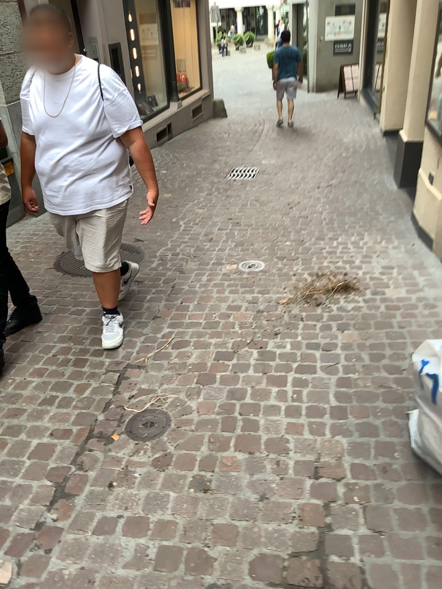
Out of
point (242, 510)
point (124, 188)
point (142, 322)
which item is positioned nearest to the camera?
point (242, 510)

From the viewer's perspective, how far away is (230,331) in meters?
2.82

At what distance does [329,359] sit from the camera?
8.09 ft

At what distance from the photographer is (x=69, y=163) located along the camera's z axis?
239 centimetres

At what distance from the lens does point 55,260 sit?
13.0ft

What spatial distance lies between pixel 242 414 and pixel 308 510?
1.86 feet

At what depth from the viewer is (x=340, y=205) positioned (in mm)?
4684

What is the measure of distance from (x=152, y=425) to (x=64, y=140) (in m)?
1.41

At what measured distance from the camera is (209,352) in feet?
8.71

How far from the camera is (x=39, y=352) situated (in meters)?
2.78

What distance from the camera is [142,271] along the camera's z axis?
3.73 meters

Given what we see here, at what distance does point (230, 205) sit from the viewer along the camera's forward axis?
499 centimetres

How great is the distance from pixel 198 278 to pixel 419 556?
2.33 m

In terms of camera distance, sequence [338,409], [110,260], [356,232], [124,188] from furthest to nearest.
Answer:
[356,232]
[110,260]
[124,188]
[338,409]

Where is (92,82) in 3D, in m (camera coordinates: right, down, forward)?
(-0.60, -0.97, 2.30)

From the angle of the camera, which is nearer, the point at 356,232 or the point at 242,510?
the point at 242,510

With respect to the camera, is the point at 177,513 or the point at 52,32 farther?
the point at 52,32

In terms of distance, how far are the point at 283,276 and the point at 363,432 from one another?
157 centimetres

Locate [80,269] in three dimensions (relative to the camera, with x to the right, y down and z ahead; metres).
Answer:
(-1.09, -0.15, 3.81)

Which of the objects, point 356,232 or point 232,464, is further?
point 356,232

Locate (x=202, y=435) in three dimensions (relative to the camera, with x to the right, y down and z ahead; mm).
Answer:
(-75, 633, 2100)

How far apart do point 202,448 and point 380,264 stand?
2006 millimetres

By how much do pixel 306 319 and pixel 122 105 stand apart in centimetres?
152
